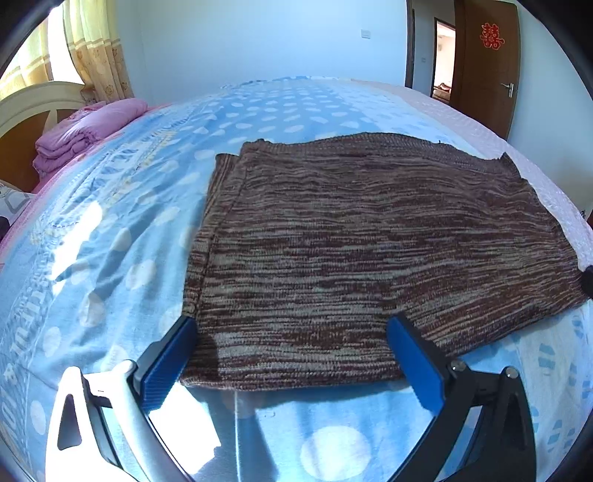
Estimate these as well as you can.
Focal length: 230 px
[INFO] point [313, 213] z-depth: 157 millimetres
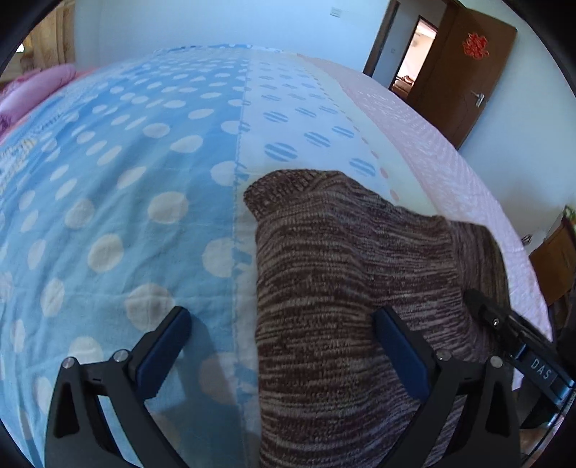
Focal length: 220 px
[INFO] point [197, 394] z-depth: 84 millimetres
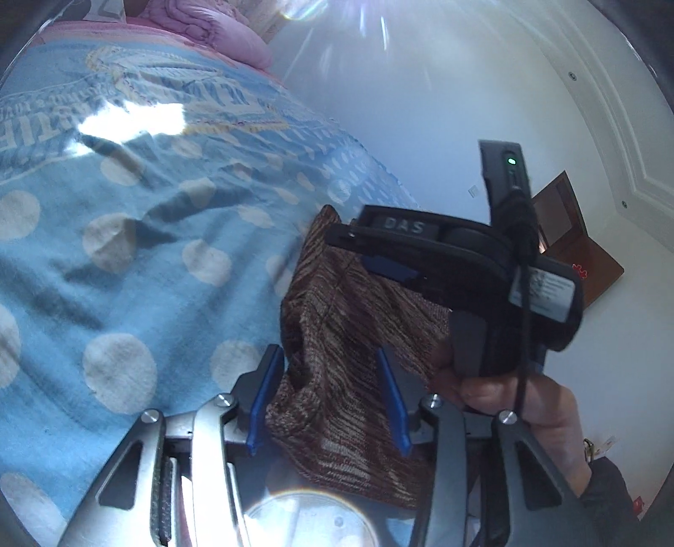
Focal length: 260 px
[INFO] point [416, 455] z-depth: 65 millimetres
